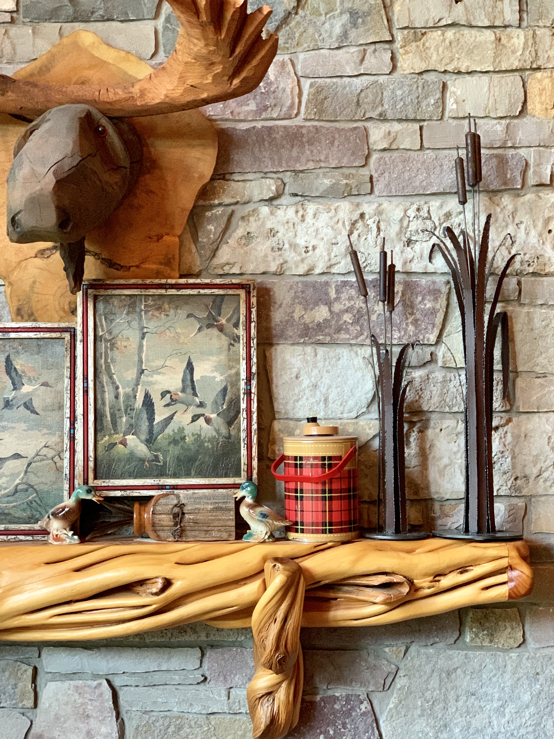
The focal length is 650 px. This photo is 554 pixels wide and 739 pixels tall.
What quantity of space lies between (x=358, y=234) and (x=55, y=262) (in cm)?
65

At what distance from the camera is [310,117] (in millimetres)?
1423

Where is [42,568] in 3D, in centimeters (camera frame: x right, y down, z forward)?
(-41, 35, 114)

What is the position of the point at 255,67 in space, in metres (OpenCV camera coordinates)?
(-0.04, -0.55, 1.18)

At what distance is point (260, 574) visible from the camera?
45.9 inches

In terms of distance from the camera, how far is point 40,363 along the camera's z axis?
53.2 inches

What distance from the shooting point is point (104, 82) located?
138 centimetres

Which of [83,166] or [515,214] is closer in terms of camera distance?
[83,166]

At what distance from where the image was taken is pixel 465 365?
1283 mm

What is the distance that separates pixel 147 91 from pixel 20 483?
32.2 inches

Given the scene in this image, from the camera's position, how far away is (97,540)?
1.26 metres

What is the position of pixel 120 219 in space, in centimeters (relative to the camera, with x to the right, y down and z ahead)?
(-33, -32, 138)

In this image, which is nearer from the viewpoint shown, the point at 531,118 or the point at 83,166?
the point at 83,166

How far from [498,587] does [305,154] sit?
0.96 metres

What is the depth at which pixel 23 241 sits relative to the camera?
115 centimetres

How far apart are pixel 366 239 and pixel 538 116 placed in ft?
1.54

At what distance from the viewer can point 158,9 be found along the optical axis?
1.44m

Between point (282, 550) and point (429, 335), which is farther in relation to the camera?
point (429, 335)

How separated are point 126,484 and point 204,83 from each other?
2.58 ft

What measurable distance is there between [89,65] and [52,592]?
3.50ft

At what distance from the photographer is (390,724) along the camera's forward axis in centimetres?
131
